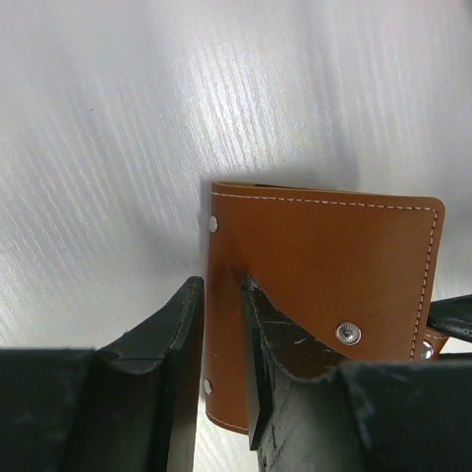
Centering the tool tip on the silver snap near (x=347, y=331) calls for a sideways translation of 5 centimeters right.
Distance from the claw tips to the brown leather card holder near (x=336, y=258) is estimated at 4 centimeters.
